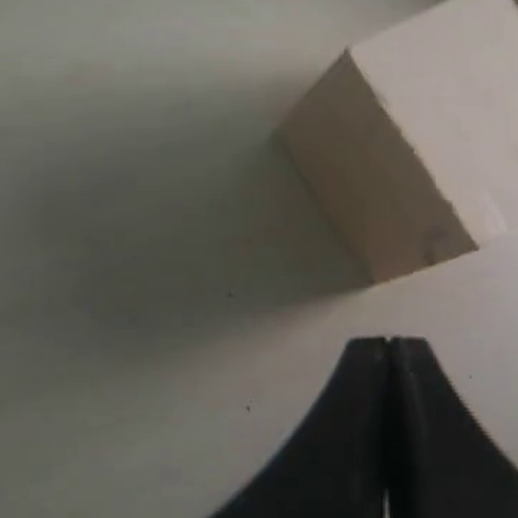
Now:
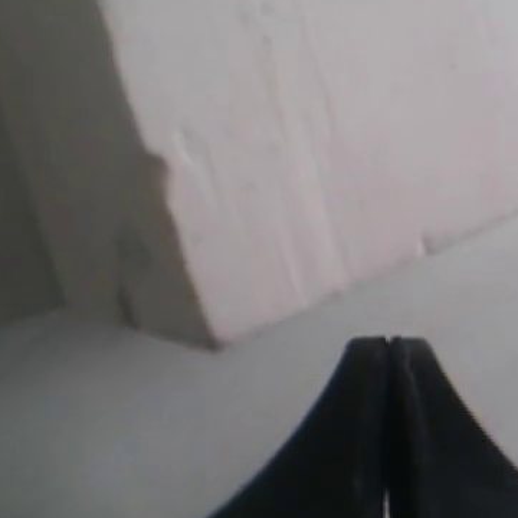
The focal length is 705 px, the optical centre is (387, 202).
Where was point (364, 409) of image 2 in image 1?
on the gripper
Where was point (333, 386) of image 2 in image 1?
on the gripper
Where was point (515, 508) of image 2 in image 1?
on the gripper
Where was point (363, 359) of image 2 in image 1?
on the gripper
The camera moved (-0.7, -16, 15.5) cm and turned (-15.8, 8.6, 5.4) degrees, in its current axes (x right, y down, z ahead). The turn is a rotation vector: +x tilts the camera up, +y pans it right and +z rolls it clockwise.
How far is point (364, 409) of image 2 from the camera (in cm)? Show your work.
Match in image 1: it moves with the camera, so can't triangulate
Depth by eye ≈ 9.1 cm
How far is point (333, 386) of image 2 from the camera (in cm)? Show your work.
Match in image 1: it moves with the camera, so can't triangulate
Depth by eye ≈ 9.7 cm
